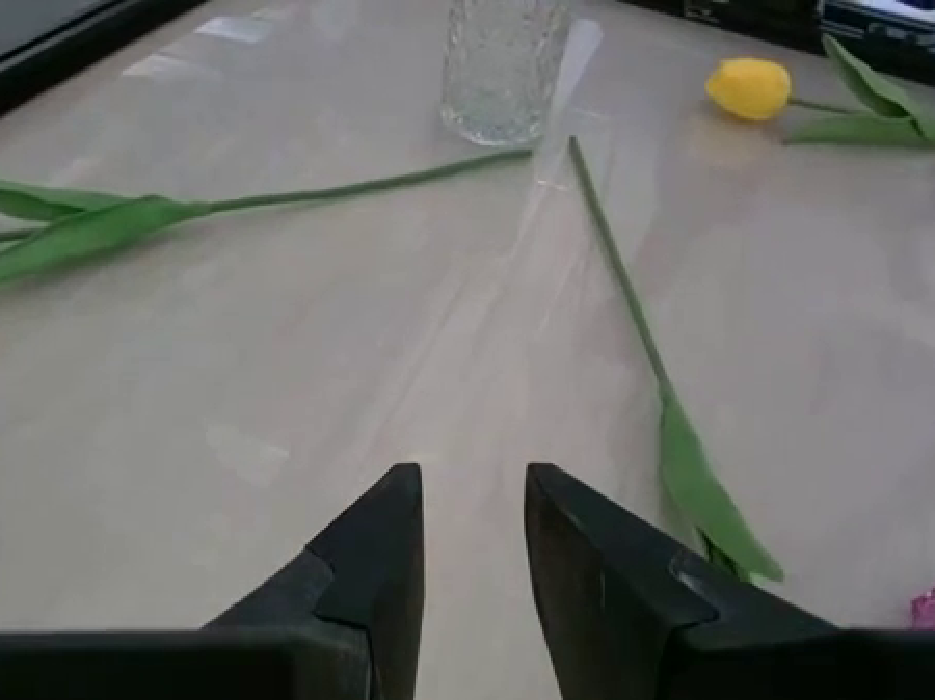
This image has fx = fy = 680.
**Swinging the camera left or right: which one points it more at the green leaf located at x=98, y=231?
Options: left | right**
left

**If an outpainting tool extended the scene outward past the green leaf located at x=98, y=231, away from the thin green stem located at x=578, y=156, which border would grow, left or right?
Options: right | left**
left

**Judging by the camera image, is 'the gripper is not to the right of the thin green stem located at x=578, y=156' true or false?
Options: false | true**
true

